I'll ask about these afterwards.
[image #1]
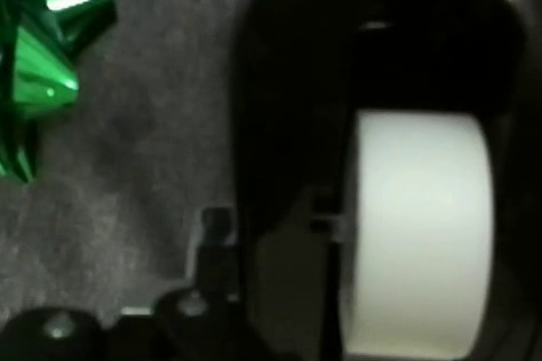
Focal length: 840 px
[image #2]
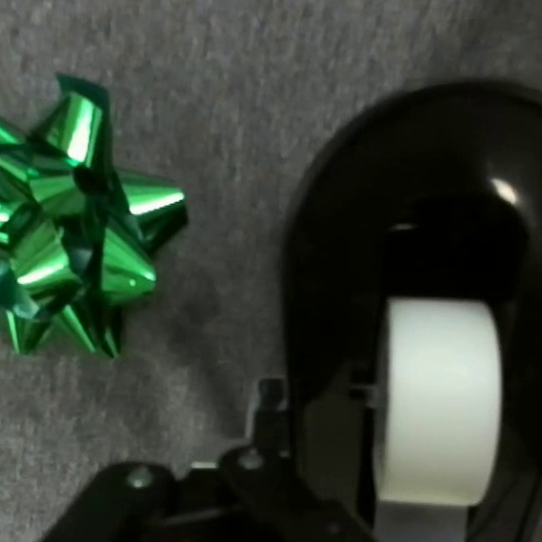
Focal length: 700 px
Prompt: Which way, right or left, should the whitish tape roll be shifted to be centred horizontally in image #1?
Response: left

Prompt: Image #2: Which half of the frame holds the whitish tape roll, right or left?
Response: right

